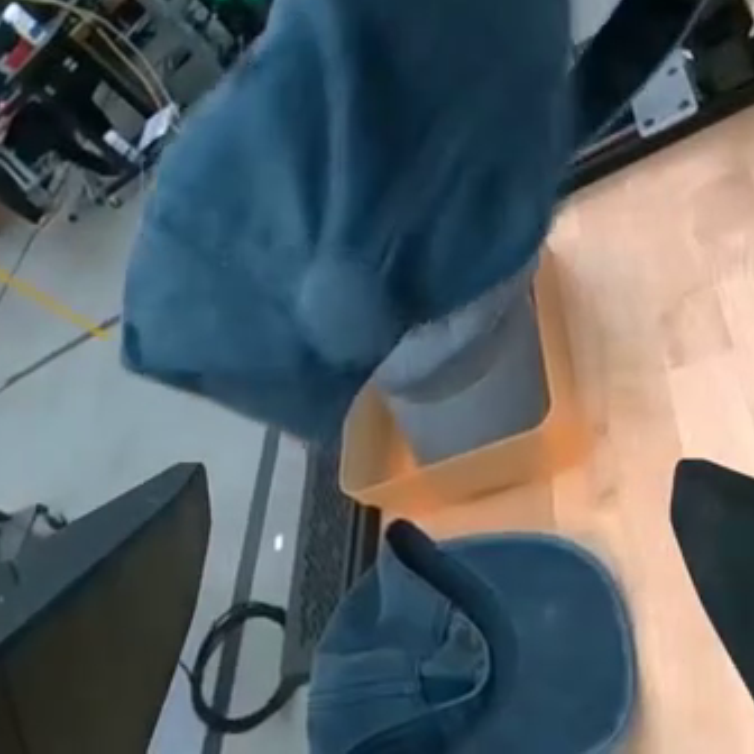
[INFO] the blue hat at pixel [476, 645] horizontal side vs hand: right
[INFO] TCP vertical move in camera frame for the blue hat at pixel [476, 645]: down
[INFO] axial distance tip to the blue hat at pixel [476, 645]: 11 inches
